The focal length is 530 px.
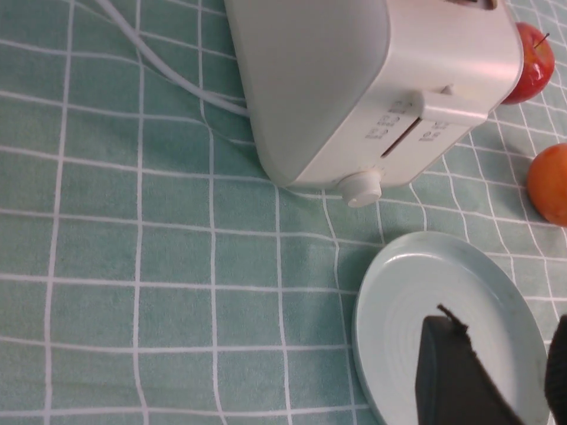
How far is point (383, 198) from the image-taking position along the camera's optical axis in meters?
0.453

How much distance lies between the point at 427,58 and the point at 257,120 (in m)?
0.138

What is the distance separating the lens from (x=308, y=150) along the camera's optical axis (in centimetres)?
34.8

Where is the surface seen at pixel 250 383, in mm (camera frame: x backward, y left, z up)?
(-334, 21, -108)

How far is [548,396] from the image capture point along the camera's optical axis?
0.381 feet

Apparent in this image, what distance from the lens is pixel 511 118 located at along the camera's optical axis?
606 mm

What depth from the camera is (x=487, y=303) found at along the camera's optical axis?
0.456 metres

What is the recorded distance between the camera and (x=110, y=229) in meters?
0.334

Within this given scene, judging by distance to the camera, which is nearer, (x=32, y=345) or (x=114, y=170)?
(x=32, y=345)

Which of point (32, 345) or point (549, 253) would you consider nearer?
point (32, 345)

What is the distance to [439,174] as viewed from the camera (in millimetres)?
508

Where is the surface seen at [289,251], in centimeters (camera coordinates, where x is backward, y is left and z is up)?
(-38.5, -0.4, -2.9)

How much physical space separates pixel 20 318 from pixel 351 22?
0.788 feet

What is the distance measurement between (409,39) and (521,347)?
296 mm

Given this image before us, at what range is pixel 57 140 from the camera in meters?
0.341

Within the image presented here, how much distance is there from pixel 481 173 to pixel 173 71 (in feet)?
1.056

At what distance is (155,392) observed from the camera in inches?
11.74

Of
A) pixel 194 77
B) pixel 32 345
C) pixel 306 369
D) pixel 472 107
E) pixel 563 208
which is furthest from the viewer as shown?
pixel 563 208

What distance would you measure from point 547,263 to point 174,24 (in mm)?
417

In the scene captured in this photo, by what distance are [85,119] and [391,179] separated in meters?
0.223

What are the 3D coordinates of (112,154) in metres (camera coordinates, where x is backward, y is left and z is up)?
(-0.355, 0.112, 0.038)

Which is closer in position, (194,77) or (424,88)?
(424,88)

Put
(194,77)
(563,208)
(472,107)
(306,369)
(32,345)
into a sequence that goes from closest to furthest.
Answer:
(32,345) → (472,107) → (306,369) → (194,77) → (563,208)
